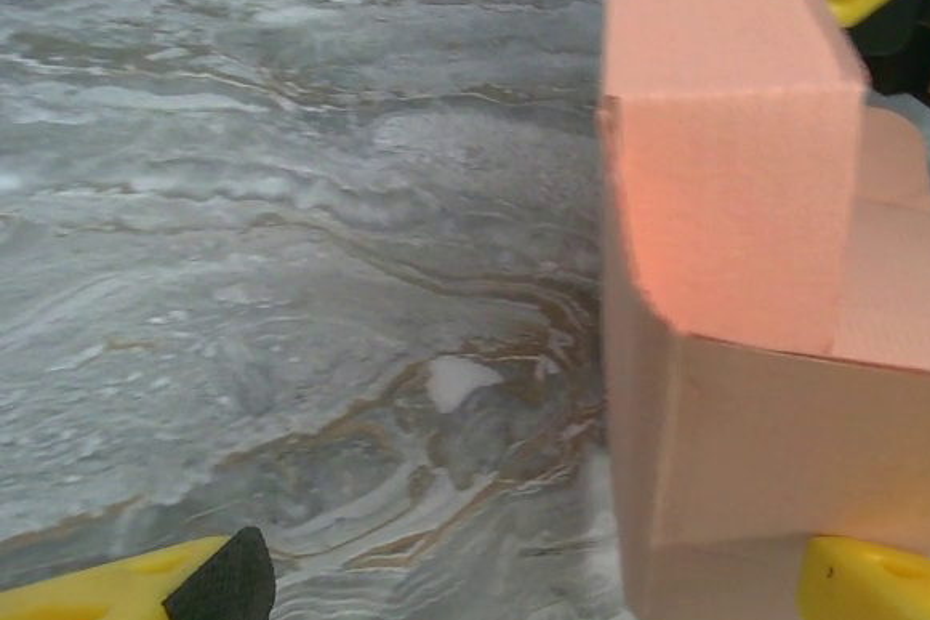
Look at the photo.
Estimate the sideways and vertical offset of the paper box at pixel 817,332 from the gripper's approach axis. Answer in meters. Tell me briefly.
It's 0.049 m right and 0.026 m up.
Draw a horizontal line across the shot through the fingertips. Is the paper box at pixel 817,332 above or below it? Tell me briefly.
The paper box at pixel 817,332 appears above the fingertips in the shot.
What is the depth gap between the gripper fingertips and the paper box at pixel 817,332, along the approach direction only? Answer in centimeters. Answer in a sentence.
Depth-wise, along the approach, the paper box at pixel 817,332 lies in front of the fingers by 2.9 cm.
